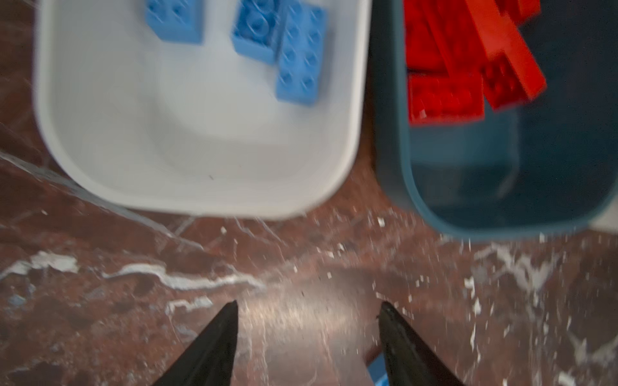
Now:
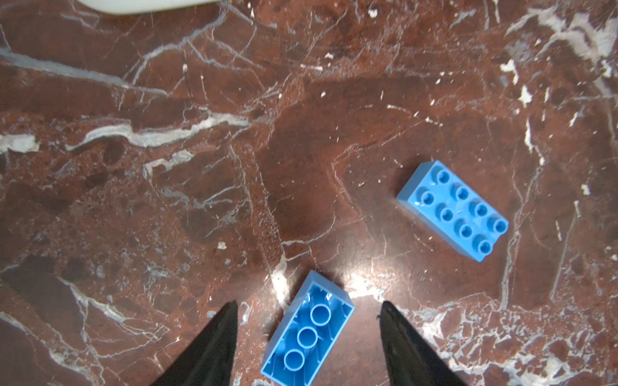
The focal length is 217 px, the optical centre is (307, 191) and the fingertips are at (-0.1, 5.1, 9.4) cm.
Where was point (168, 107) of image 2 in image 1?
[201, 260]
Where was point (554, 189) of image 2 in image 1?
[483, 379]
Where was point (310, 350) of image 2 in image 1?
out of view
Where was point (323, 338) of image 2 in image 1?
out of view
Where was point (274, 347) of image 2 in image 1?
out of view
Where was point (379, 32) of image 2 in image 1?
[382, 238]
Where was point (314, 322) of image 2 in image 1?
out of view
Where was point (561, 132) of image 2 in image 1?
[496, 339]
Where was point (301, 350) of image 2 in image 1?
out of view
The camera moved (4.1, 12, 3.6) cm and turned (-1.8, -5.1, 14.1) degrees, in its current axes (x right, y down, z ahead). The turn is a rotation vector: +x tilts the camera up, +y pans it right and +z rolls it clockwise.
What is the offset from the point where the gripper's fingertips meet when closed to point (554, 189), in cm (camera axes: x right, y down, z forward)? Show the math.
In image 1: (483, 379)
Lens distortion: small, but non-square pixels can throw off triangulation
Depth ≈ 16.4 cm
Right of the camera = (x − centre x) × depth / focal length = (554 − 307) × 16.4 / 217 = 18.7 cm
Down from the camera = (y − centre y) × depth / focal length = (189 − 191) × 16.4 / 217 = -0.2 cm
From the fingertips = (right, down, depth) − fingertips = (18.7, -0.2, 16.4) − (-0.1, 5.1, 9.4) = (18.8, -5.3, 7.0) cm
Is that point where the fingertips would close? no
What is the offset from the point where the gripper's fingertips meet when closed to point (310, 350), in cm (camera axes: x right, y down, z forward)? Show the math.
In image 1: out of view, so can't triangulate
Depth ≈ 14.5 cm
Right of the camera ≈ 0.2 cm
Down from the camera ≈ 9.9 cm
From the fingertips = (right, down, depth) − fingertips = (0.2, 9.9, 14.5) − (-0.1, 5.1, 9.4) = (0.3, 4.8, 5.1) cm
Is that point where the fingertips would close? no
